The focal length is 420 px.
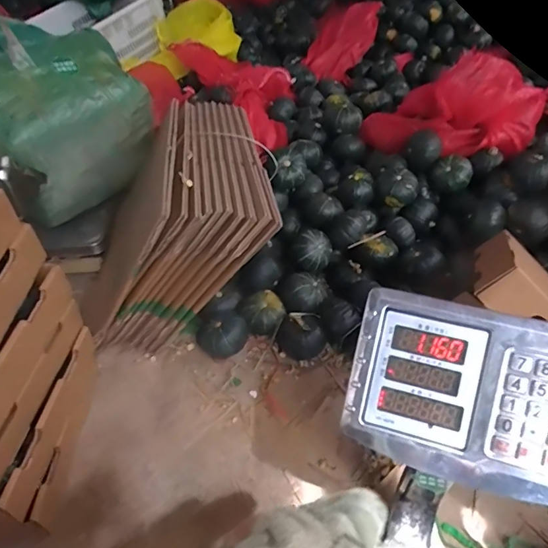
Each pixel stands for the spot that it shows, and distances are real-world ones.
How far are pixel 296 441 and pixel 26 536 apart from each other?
42.5 cm

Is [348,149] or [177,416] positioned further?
[348,149]

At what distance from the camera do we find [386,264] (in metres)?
0.917

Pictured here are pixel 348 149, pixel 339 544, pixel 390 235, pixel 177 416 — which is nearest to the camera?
pixel 339 544

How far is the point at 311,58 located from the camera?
5.283 ft

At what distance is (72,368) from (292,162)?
26.08 inches

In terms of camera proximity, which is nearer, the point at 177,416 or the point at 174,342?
the point at 177,416

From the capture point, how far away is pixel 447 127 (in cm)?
106.2

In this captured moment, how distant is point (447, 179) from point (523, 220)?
0.647 ft

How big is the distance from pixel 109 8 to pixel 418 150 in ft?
5.581

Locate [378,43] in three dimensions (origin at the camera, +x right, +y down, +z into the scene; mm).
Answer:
(400, -877, 1628)

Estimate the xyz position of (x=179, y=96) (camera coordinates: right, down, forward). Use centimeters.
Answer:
(-31.1, -58.3, 140.5)

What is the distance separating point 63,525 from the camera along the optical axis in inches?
24.72

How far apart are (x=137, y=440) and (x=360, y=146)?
2.988ft

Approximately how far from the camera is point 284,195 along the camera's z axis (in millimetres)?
1104

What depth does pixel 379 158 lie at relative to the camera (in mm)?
1142

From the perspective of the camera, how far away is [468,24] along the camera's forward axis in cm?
148.5

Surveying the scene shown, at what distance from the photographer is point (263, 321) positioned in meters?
0.876

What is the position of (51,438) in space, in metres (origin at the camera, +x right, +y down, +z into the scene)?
(-0.336, 0.249, 0.642)

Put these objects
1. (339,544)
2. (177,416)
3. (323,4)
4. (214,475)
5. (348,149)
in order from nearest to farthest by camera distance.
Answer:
(339,544) < (214,475) < (177,416) < (348,149) < (323,4)

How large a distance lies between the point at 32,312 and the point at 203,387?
0.335 metres

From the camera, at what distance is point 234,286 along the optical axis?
0.949 metres

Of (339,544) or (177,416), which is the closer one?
(339,544)
